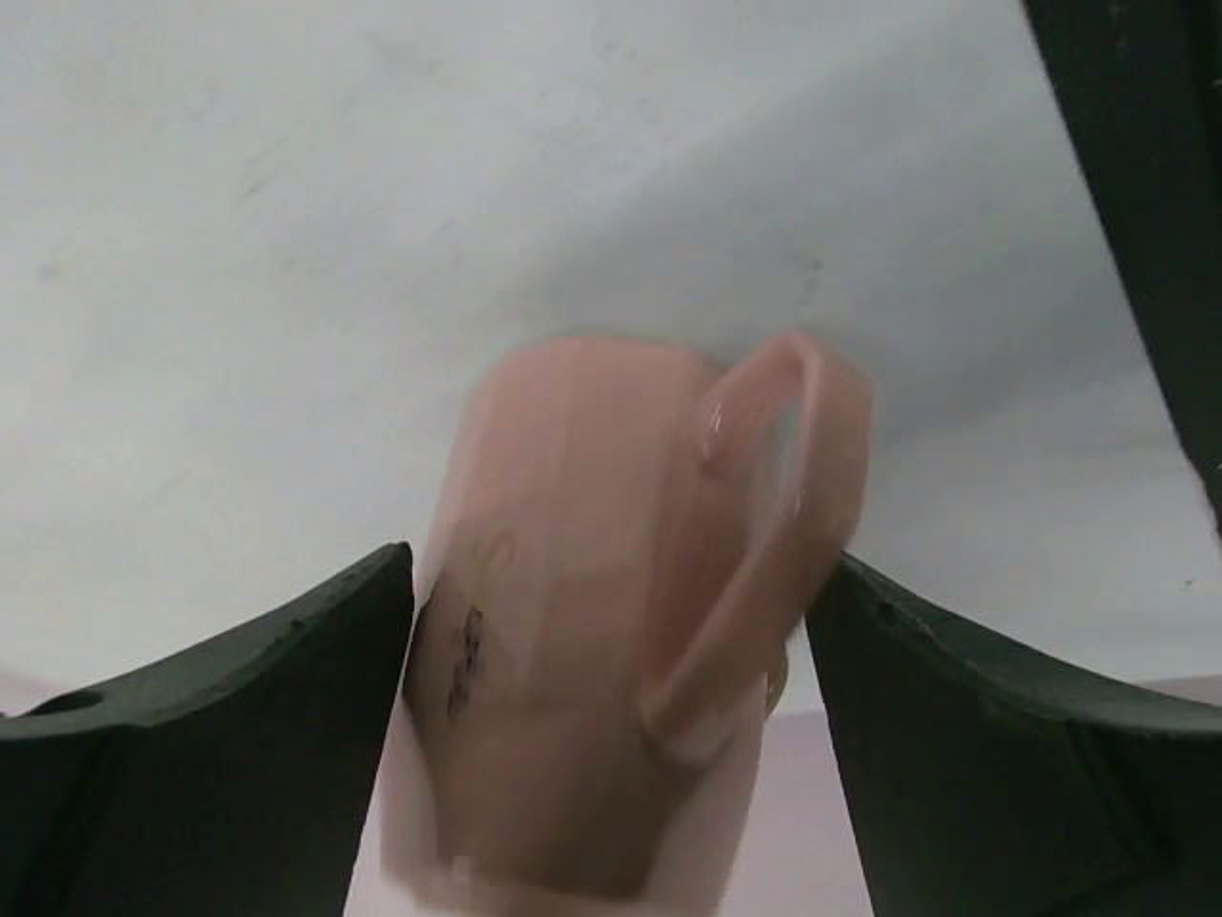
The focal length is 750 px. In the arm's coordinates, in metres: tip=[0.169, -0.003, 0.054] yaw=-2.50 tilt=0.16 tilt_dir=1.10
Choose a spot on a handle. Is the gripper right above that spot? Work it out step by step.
Handle: pixel (694, 702)
Going straight down, the gripper lands at: (608, 553)
Offset right in the image ≈ 0.019 m
Offset up in the image ≈ 0.012 m (measured in the arm's xy plane; from this camera angle, the point appears below the landing spot)
Image right, in the arm's axes = (cos(yaw), sin(yaw)) = (cos(-2.50), sin(-2.50)) = (-0.801, -0.598)
Image up, in the arm's axes = (-sin(yaw), cos(yaw)) = (0.598, -0.801)
Move = offset right × image right + offset up × image up = 0.019 × (-0.801, -0.598) + 0.012 × (0.598, -0.801) = (-0.008, -0.021) m
New position = tip + move = (0.169, -0.003) + (-0.008, -0.021) = (0.161, -0.024) m
Distance to move = √((-0.008)² + (-0.021)²) = 0.022 m
Lined up (within 0.02 m)? 0.022 ≥ 0.02, so no
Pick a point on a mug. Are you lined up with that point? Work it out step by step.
Mug: pixel (621, 568)
Going straight down, the gripper lands at: (608, 553)
Offset right in the image ≈ 0.005 m
Offset up in the image ≈ 0.016 m (measured in the arm's xy plane; from this camera angle, the point appears below the landing spot)
Image right, in the arm's axes = (cos(yaw), sin(yaw)) = (cos(-2.50), sin(-2.50)) = (-0.801, -0.598)
Image up, in the arm's axes = (-sin(yaw), cos(yaw)) = (0.598, -0.801)
Move = offset right × image right + offset up × image up = 0.005 × (-0.801, -0.598) + 0.016 × (0.598, -0.801) = (0.006, -0.016) m
New position = tip + move = (0.169, -0.003) + (0.006, -0.016) = (0.175, -0.019) m
Distance to move = √(0.006² + (-0.016)²) = 0.017 m
Lined up (within 0.02 m)? 0.017 < 0.02, so yes
